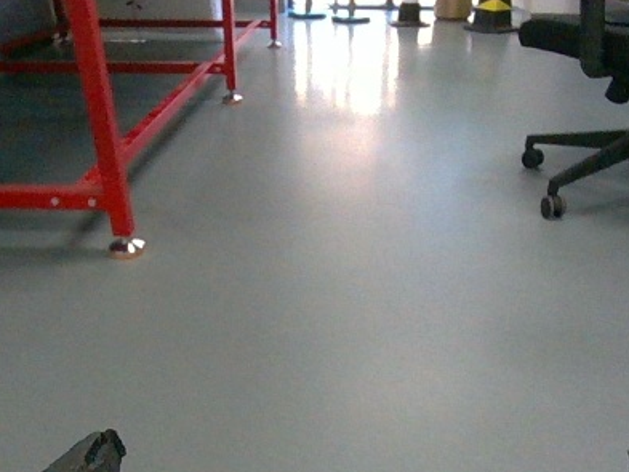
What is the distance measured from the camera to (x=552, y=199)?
1.645m

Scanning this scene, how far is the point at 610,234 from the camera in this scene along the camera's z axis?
1563 mm

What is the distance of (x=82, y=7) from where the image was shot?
120.8cm

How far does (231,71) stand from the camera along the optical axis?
8.804 ft

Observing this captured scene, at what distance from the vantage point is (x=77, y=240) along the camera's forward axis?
149.6 centimetres

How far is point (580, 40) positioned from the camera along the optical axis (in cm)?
155.7
